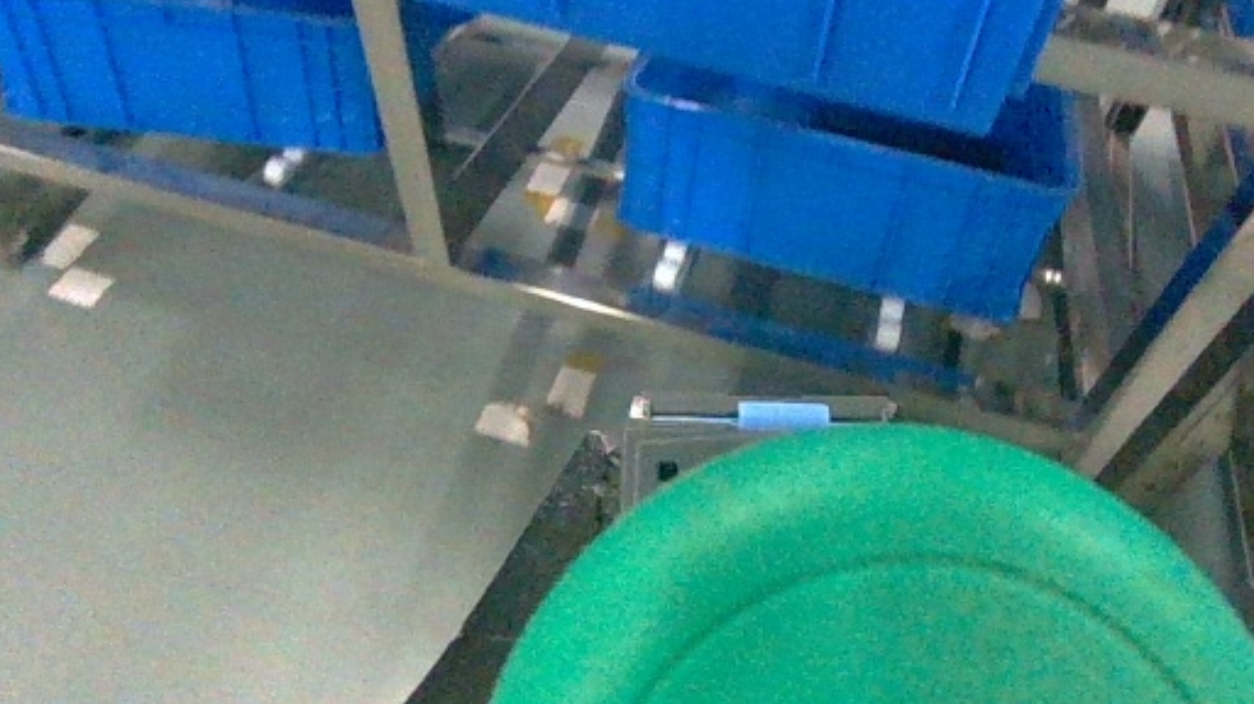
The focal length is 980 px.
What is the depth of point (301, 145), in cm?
106.1
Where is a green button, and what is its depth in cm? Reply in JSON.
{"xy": [898, 646], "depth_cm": 7.6}
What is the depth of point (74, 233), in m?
1.32
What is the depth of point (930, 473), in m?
0.08
